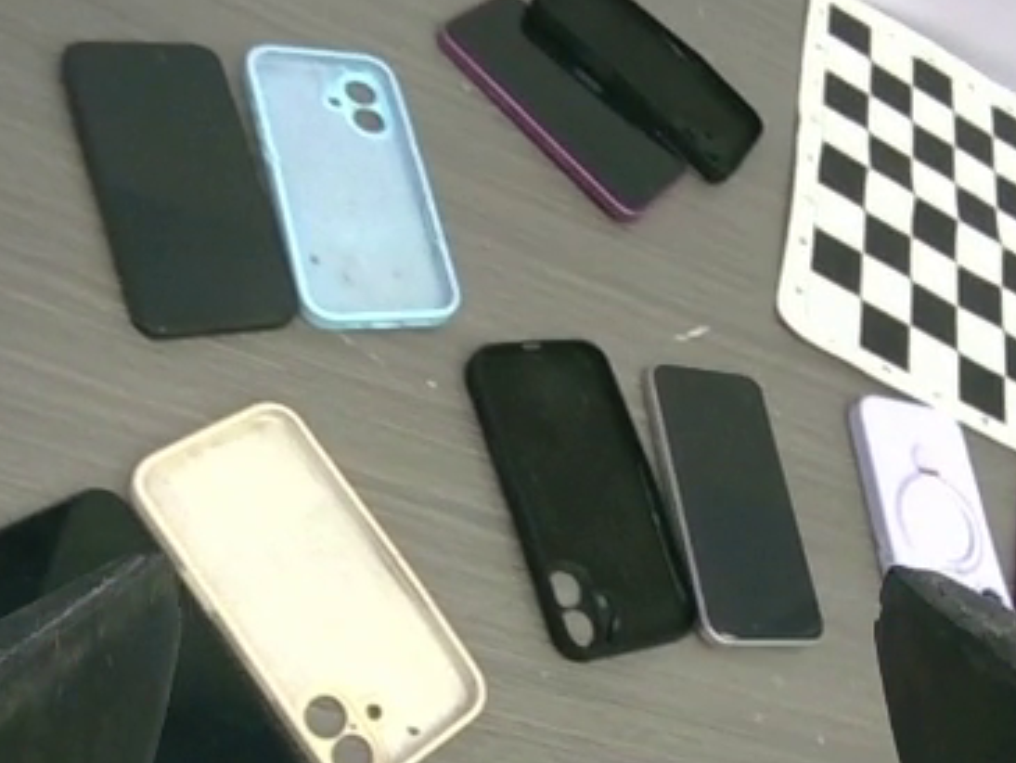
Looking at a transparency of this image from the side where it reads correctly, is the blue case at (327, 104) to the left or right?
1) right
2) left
2
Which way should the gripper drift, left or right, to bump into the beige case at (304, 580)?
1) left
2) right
1
